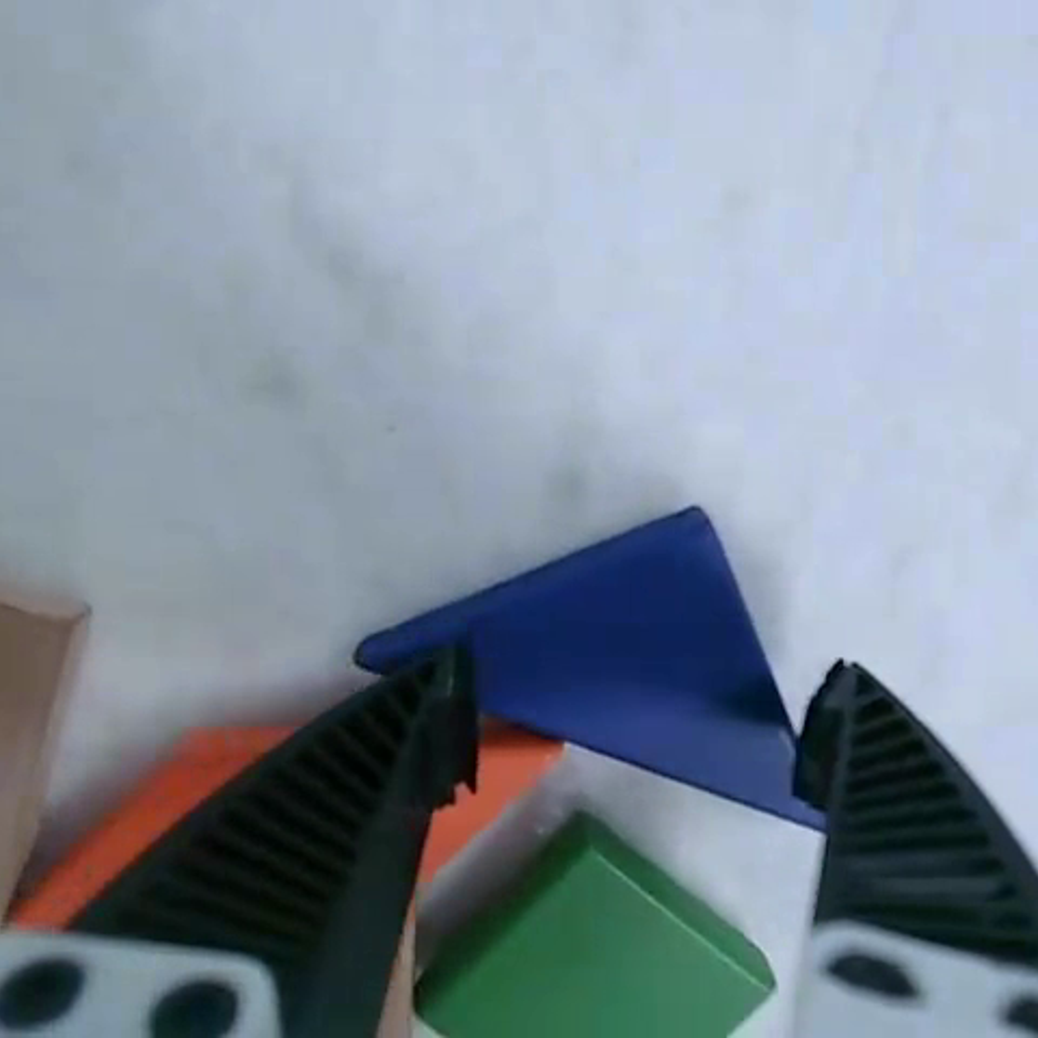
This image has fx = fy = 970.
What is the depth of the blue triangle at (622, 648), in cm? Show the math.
Actual size ≈ 3.2 cm
Edge pixels: (587, 749), (669, 516)
Size in pixels = sqrt((669 - 587)^2 + (749 - 516)^2) = 247 px
Distance = focal length * actual size / size in pixels = 970 * 3.2 / 247 = 12.6 cm
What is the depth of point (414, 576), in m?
0.13
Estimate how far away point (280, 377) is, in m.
0.12
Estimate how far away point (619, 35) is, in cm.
11.4
